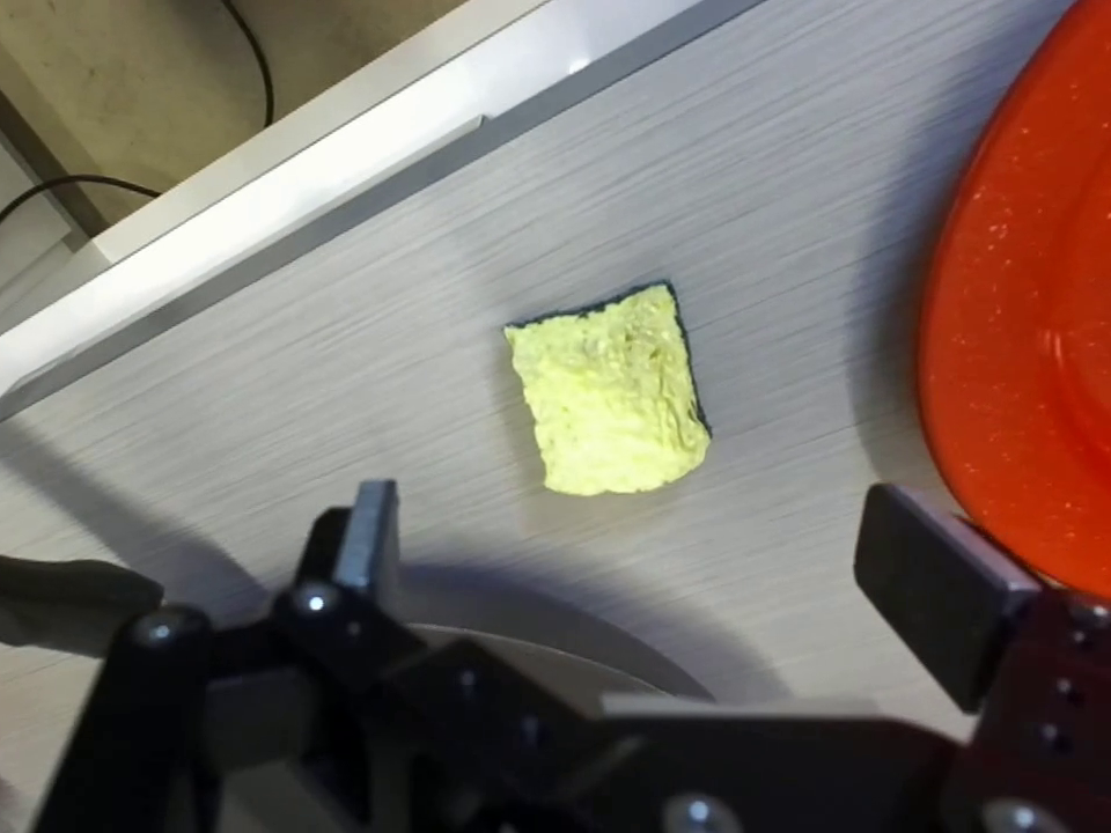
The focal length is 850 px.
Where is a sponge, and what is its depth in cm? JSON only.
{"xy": [613, 395], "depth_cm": 26.3}
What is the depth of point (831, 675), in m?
0.354
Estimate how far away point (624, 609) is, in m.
0.345
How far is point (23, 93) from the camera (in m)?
1.303
